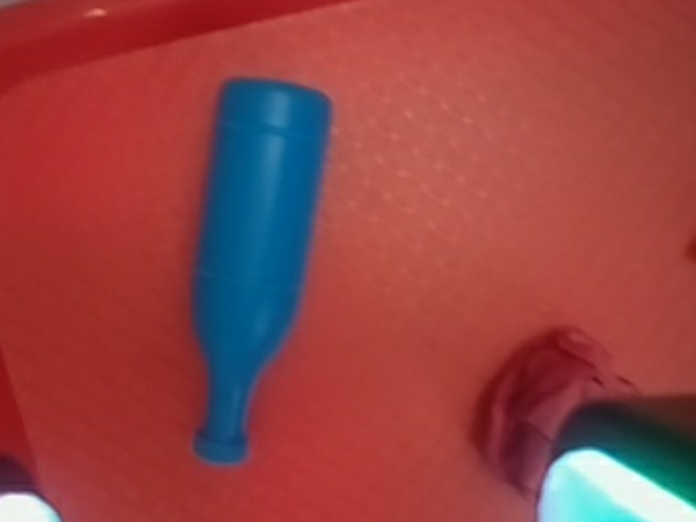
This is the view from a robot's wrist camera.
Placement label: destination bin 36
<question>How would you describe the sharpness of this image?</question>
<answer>Somewhat soft and slightly blurred.</answer>
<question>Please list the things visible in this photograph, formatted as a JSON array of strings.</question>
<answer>["blue bottle-shaped object", "red tray-like surface with a raised edge", "crumpled reddish-pink object", "dark gripper fingertips with bright, pale areas"]</answer>
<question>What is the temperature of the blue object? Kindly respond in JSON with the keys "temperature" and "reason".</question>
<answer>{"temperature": null, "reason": "The temperature cannot be determined from a photograph."}</answer>
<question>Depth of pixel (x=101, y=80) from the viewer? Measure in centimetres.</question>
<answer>20.3</answer>
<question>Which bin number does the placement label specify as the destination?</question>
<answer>Bin 36.</answer>
